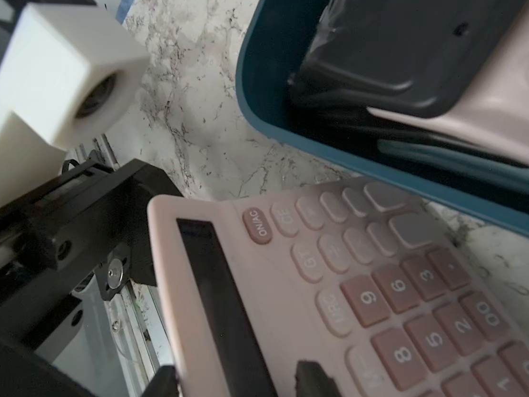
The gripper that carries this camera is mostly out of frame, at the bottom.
What direction, left or right, puts the gripper in line with the pink calculator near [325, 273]? Answer: right
